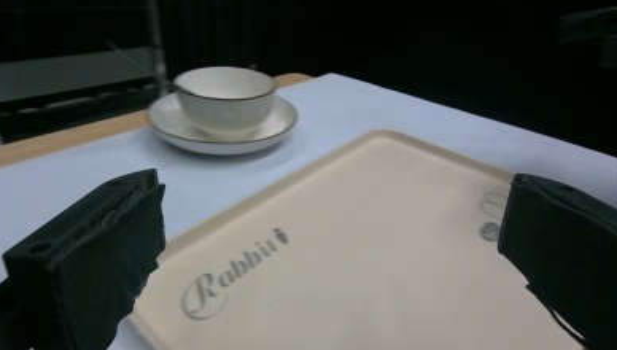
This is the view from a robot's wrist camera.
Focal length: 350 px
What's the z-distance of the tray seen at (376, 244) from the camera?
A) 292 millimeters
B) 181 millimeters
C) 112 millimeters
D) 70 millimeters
A
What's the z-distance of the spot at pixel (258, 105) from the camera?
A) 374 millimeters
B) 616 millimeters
A
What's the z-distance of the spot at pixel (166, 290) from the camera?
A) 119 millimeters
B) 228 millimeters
B
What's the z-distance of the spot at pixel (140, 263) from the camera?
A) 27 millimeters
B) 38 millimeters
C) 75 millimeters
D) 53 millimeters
C
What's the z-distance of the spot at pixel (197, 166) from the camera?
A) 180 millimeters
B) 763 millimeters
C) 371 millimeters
C
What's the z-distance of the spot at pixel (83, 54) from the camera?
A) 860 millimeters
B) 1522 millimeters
B
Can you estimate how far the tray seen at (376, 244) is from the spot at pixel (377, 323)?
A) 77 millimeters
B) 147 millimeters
A
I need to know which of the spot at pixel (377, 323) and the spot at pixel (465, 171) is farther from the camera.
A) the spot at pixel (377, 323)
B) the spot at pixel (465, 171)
B
